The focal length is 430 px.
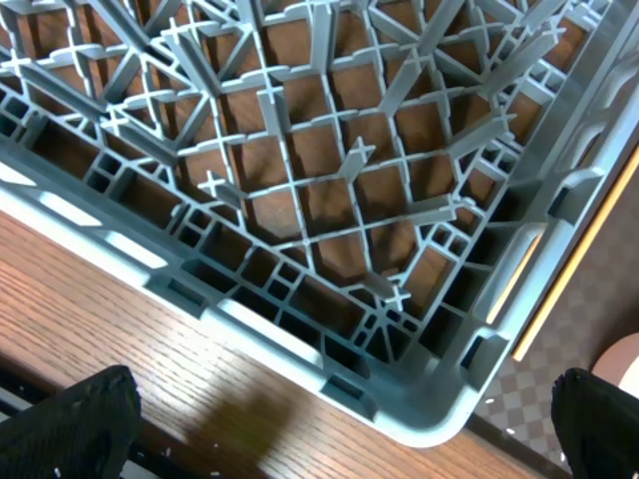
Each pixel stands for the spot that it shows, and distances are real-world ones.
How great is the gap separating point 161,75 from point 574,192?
26.4 cm

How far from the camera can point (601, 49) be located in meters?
0.277

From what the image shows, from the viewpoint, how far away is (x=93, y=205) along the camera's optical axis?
0.862 feet

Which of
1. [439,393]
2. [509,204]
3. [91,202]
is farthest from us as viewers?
[509,204]

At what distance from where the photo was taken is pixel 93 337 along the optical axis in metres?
0.297

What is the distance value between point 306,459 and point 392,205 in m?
0.187

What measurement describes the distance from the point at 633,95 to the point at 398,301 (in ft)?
0.565

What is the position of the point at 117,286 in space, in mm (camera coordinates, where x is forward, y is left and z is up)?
(297, 135, -32)

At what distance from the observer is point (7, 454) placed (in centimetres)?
6.3

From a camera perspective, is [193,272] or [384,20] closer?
[193,272]

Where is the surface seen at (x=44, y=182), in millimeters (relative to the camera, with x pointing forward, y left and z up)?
(238, 147, 30)

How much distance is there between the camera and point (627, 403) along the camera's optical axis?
73 millimetres

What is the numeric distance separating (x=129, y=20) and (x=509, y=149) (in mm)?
249

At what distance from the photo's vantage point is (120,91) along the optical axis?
0.289 meters

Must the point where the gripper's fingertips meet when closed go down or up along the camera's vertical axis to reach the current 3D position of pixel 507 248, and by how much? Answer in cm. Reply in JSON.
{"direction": "up", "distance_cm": 2.9}

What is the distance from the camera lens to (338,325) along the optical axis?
11.56 inches

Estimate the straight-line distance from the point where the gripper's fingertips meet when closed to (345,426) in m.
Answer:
0.229

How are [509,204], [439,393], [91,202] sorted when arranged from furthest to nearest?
1. [509,204]
2. [91,202]
3. [439,393]

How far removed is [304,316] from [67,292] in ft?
0.524

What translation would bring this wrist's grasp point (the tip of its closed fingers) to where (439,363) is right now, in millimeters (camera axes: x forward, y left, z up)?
(147, -65, -37)

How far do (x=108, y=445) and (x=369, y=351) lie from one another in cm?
21.6

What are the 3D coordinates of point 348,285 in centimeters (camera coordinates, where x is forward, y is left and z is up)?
(29.8, -2.0, -3.2)

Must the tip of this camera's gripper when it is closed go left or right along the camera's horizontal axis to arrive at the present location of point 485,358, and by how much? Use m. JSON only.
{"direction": "right", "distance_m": 0.079}

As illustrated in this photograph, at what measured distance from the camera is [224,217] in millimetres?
291

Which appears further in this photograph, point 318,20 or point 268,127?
point 268,127

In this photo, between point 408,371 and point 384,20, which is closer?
point 408,371

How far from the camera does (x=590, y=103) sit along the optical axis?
0.828ft
